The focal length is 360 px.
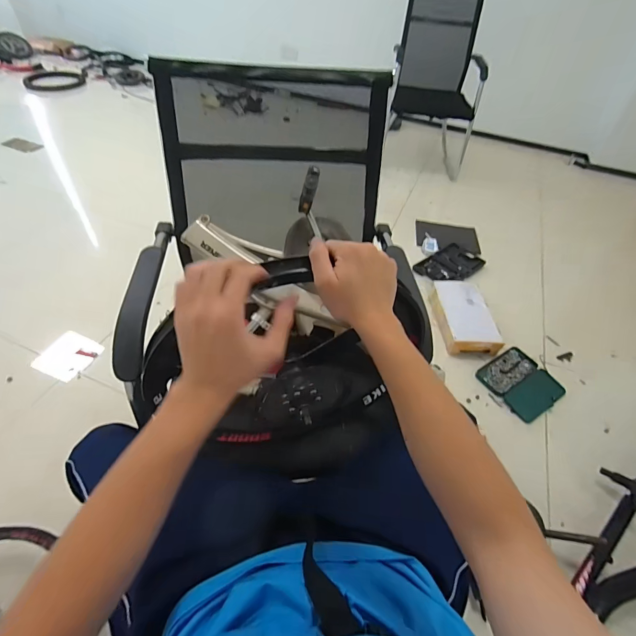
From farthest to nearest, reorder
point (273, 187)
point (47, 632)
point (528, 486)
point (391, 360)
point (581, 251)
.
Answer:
1. point (581, 251)
2. point (528, 486)
3. point (273, 187)
4. point (391, 360)
5. point (47, 632)

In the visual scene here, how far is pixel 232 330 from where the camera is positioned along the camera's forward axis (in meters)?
0.321

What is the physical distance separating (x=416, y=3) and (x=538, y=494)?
8.851 ft

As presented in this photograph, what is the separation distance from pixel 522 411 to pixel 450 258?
0.829 m

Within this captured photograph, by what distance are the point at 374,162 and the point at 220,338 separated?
23.51 inches

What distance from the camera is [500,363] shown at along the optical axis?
1.407 meters

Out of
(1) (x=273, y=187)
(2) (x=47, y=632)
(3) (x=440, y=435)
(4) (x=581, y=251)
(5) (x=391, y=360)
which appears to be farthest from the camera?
(4) (x=581, y=251)

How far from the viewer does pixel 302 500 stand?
0.570 meters

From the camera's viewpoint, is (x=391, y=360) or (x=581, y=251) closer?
(x=391, y=360)

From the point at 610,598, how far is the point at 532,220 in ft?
6.052

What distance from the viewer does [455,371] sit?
55.11 inches

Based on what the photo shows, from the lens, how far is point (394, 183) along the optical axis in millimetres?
2323

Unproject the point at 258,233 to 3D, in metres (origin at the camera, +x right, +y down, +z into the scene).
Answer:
(-0.140, -0.199, 0.842)

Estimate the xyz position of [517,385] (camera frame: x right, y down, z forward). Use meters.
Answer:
(0.753, 0.254, 1.353)

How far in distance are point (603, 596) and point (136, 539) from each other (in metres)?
1.172

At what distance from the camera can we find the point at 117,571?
29.2 cm

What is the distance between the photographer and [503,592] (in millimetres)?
265

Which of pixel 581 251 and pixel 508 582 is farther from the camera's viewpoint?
pixel 581 251

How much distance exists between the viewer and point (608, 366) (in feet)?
4.723

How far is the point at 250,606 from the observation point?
0.392 m

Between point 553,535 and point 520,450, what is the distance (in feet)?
0.945

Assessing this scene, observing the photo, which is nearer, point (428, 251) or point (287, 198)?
point (287, 198)

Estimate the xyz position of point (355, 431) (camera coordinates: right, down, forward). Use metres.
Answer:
(0.072, 0.218, 0.688)
